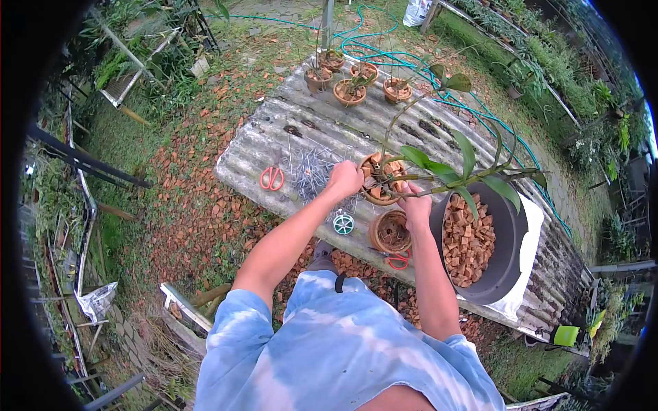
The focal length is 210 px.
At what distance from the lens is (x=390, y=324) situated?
0.370 m

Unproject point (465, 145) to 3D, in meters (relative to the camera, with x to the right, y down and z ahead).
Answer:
(0.196, -0.102, 0.279)

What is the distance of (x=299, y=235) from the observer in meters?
0.398

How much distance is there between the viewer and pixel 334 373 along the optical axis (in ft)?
0.586

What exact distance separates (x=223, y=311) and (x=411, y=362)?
273mm

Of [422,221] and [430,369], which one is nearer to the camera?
[430,369]

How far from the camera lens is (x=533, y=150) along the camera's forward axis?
153.9cm

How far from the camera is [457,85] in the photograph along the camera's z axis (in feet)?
0.898

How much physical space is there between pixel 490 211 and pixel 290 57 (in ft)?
6.530

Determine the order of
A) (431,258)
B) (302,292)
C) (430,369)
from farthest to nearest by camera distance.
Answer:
(302,292), (431,258), (430,369)

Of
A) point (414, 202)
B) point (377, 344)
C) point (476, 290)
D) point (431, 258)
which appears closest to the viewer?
point (377, 344)

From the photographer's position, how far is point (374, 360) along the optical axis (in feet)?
0.692

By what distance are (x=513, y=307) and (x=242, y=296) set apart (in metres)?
1.161

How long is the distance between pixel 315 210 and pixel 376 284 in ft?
3.749

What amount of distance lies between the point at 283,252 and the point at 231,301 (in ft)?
0.438

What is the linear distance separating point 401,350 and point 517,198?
29.1cm

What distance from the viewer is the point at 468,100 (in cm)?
162.1

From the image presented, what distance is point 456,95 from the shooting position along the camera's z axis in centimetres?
160.7

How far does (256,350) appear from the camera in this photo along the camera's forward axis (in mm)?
200

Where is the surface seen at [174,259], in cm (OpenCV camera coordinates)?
(-129.0, 37.8, 121.6)

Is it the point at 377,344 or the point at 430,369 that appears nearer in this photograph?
the point at 430,369

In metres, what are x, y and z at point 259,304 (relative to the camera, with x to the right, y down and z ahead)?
(-0.121, 0.139, 0.273)

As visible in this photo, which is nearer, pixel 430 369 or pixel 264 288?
pixel 430 369
